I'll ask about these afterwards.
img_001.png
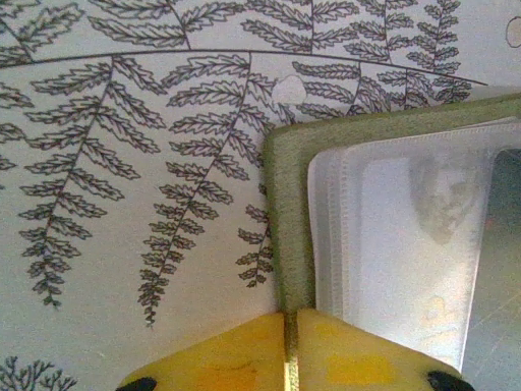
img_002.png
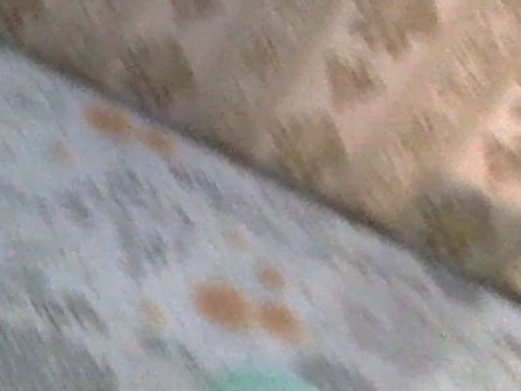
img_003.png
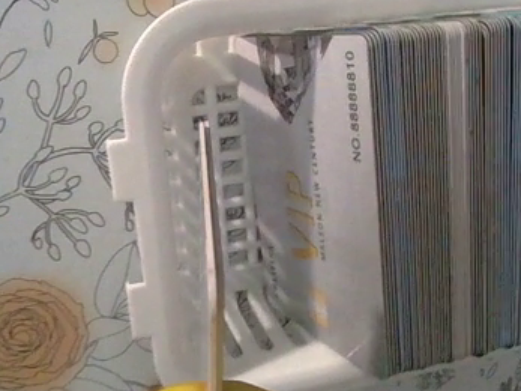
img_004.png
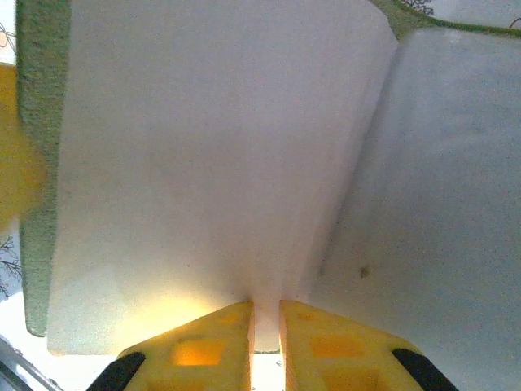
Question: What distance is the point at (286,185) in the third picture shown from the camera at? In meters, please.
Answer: 0.168

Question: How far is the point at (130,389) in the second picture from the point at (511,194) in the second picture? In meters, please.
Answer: 0.372

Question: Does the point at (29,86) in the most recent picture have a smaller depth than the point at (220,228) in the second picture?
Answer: yes

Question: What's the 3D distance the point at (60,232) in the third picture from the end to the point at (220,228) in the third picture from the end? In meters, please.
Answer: 0.124

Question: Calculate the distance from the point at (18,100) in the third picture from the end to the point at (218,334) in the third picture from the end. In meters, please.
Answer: 0.233

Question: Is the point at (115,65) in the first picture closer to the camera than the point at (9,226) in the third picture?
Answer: yes

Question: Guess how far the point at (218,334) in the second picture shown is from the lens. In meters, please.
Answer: 0.487

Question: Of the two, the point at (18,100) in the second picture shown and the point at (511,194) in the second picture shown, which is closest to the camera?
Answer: point at (18,100) in the second picture shown

